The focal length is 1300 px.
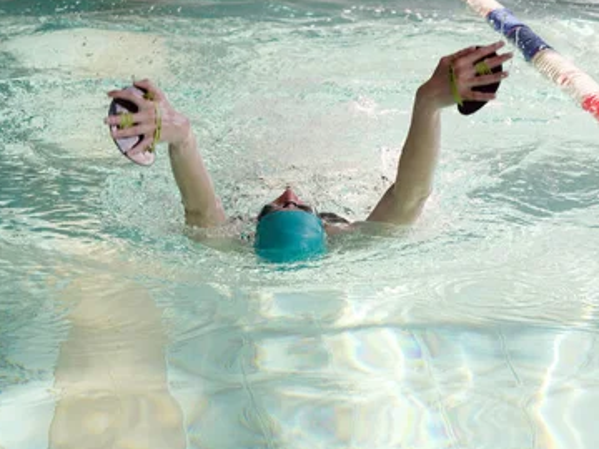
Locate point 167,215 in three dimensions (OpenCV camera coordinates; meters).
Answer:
(-0.34, -0.02, 3.35)

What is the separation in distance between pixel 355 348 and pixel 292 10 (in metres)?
3.18

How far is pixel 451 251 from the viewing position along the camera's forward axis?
3.10 meters

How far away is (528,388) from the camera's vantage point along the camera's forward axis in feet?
8.02

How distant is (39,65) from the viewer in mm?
4766

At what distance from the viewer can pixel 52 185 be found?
3.61 meters

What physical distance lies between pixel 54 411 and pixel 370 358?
63 centimetres

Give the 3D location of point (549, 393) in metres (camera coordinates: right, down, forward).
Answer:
(0.47, 0.31, 2.43)

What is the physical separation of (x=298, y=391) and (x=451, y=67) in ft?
2.68

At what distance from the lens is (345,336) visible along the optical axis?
2666mm

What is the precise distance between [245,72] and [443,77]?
197 centimetres

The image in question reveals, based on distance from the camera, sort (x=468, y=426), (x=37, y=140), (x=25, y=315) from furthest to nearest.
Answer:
(x=37, y=140) > (x=25, y=315) > (x=468, y=426)

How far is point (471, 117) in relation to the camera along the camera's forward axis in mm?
4176

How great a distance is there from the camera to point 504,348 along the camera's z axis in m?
2.61

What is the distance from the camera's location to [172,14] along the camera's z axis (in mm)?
5538

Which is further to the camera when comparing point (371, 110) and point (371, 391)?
point (371, 110)

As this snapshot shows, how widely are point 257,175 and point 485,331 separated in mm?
1264

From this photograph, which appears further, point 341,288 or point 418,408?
point 341,288

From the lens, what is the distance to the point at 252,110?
432 centimetres

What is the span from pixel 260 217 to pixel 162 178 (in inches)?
27.4

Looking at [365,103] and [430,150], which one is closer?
[430,150]

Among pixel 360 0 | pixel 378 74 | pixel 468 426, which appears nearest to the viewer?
pixel 468 426

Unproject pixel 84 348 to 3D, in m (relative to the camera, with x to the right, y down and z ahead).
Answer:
(-0.43, 0.25, 2.61)
